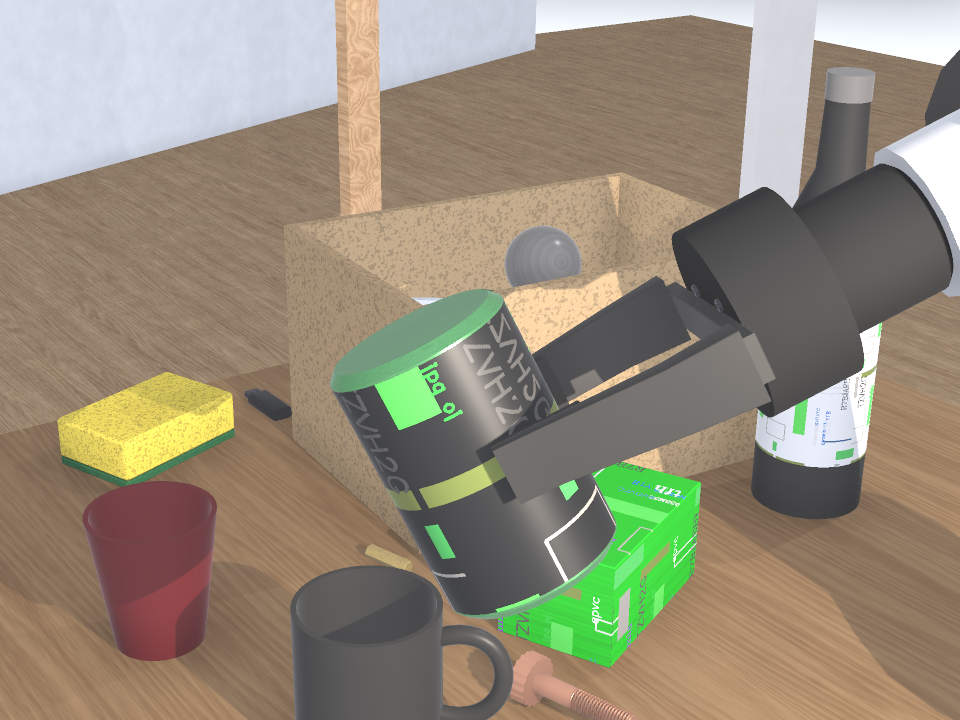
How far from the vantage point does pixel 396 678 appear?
2.339ft

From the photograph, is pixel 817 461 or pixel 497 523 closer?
pixel 497 523

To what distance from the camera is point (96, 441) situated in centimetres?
103.2

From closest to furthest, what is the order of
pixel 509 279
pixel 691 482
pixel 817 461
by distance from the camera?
pixel 691 482 < pixel 817 461 < pixel 509 279

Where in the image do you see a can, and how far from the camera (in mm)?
[446,461], 529 mm

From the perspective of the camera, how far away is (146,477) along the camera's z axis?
1.041m

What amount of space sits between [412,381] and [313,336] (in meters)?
0.524

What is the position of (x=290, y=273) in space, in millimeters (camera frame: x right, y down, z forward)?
(-137, -63, 1051)

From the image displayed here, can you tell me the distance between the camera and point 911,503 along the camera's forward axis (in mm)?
1024

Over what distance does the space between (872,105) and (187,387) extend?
181.29 inches

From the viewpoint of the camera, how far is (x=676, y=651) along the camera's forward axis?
0.851 metres

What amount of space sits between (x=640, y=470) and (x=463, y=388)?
0.415 metres

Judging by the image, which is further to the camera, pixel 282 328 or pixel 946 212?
pixel 282 328

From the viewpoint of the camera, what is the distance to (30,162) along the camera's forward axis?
13.664 feet

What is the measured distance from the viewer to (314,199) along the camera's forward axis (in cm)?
409.7

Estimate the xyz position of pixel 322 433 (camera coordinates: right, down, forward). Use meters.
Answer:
(-0.115, 0.053, 1.056)

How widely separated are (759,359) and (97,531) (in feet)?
1.526

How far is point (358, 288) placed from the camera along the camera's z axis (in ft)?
3.131

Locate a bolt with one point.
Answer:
[569, 696]
